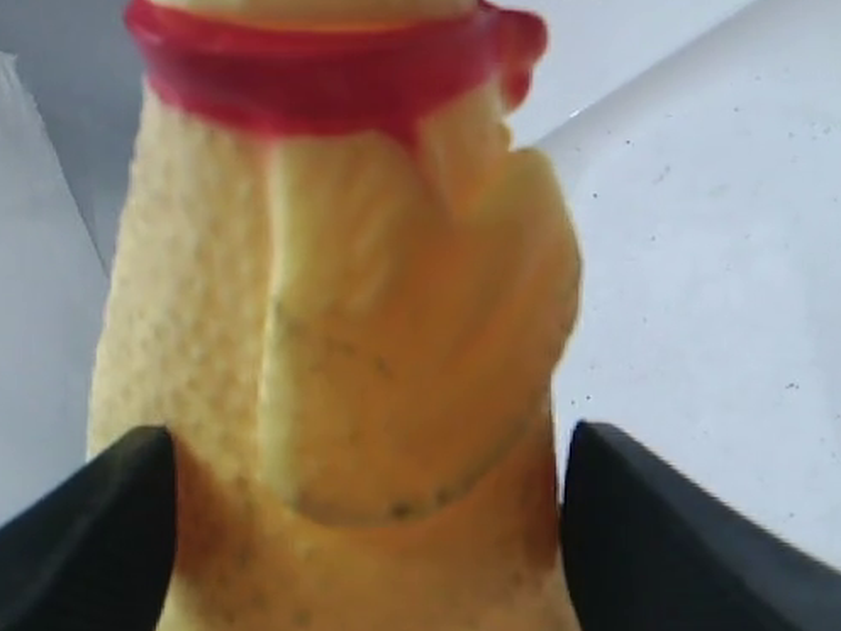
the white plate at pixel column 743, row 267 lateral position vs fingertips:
5.7 in to the right
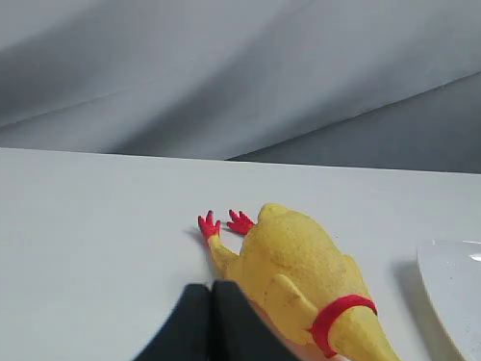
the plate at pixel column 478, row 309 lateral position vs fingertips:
9.0 in to the right
